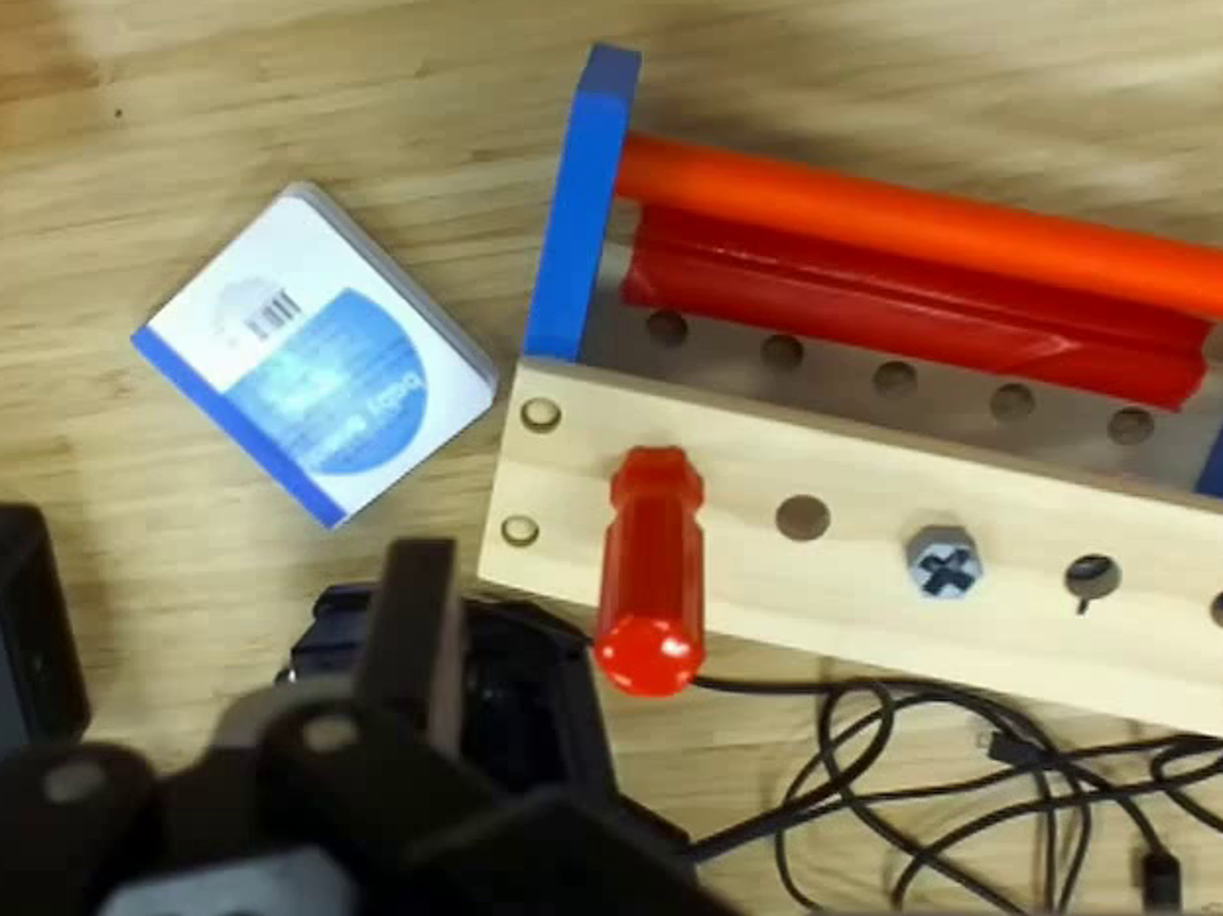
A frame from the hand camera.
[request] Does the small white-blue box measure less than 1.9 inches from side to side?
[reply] no
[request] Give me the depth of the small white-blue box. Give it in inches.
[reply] roughly 19.2 inches
